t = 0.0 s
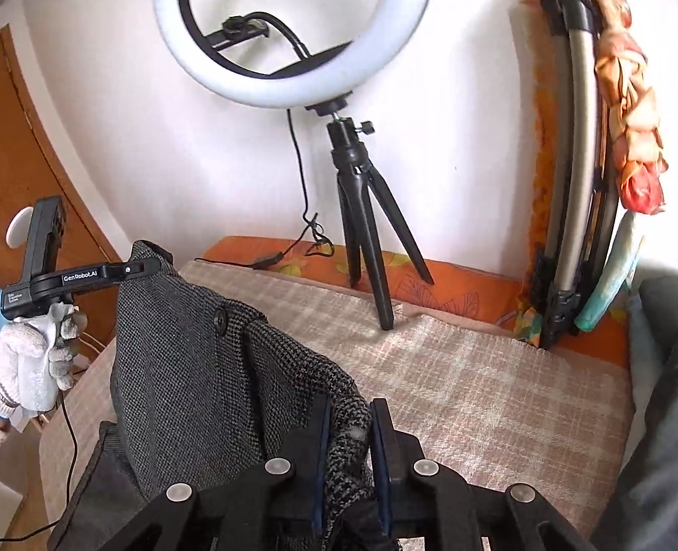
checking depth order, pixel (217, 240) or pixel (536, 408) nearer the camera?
pixel (536, 408)
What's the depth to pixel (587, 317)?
7.8 inches
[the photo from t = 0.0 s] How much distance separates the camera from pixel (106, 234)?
56.1 inches
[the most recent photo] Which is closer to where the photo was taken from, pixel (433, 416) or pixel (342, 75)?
pixel (342, 75)
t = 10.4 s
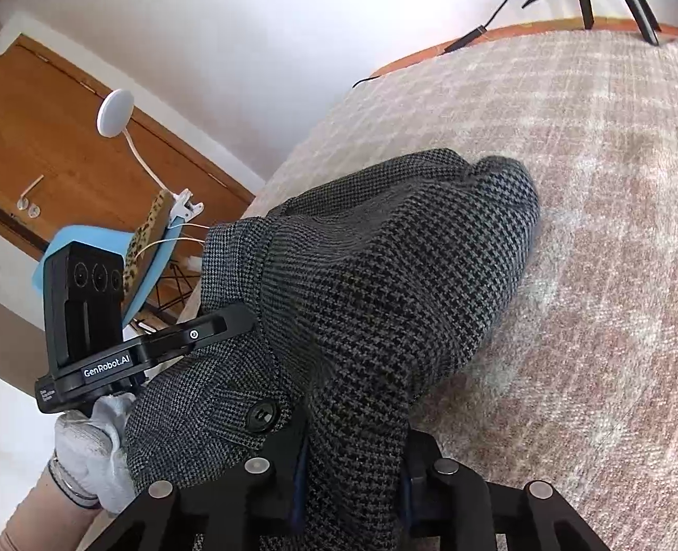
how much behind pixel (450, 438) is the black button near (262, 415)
1.1 inches
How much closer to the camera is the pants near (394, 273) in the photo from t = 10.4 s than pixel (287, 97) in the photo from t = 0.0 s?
5.4 inches
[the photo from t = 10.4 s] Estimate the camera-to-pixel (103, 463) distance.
5.4 inches
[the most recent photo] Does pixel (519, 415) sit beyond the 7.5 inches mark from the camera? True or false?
false
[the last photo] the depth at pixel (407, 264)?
4.0 inches
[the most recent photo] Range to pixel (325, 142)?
15.5 inches
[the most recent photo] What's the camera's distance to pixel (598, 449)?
2.5 inches
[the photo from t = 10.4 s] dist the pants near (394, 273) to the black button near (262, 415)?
3.5 inches
